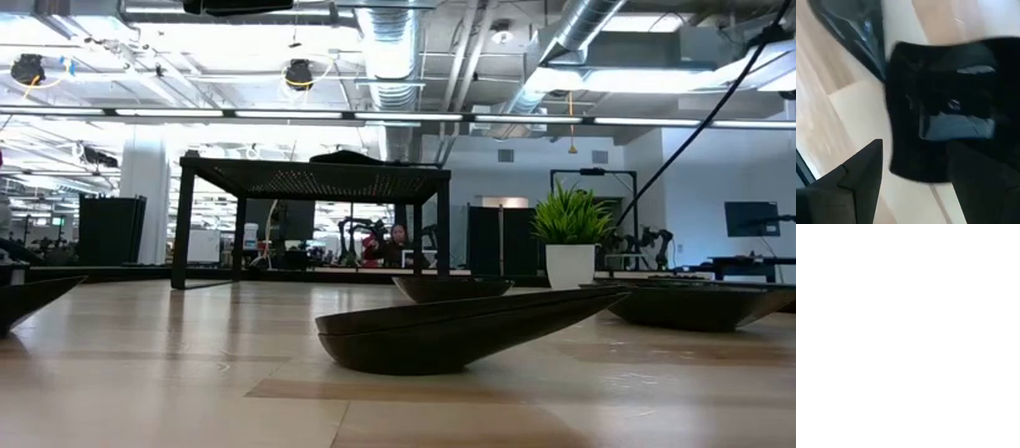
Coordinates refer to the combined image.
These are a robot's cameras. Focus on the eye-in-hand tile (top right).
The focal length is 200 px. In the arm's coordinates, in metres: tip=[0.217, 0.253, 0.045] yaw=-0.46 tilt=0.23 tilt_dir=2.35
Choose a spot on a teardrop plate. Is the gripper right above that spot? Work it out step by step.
Teardrop plate: pixel (853, 28)
Going straight down, the gripper lands at: (918, 134)
Error right in the image ≈ -0.044 m
Error up in the image ≈ 0.064 m
Image right, in the arm's axes = (cos(yaw), sin(yaw)) = (cos(-0.46), sin(-0.46)) = (0.896, -0.444)
Image up, in the arm's axes = (-sin(yaw), cos(yaw)) = (0.444, 0.896)
Move = error right * image right + error up * image up = -0.044 * (0.896, -0.444) + 0.064 * (0.444, 0.896) = (-0.011, 0.077) m
Goal = tip + move = (0.217, 0.253) + (-0.011, 0.077) = (0.206, 0.330) m
Distance to move = sqrt((-0.011)^2 + 0.077^2) = 0.078 m
Lined up (within 0.02 m)? 0.078 >= 0.02, so no
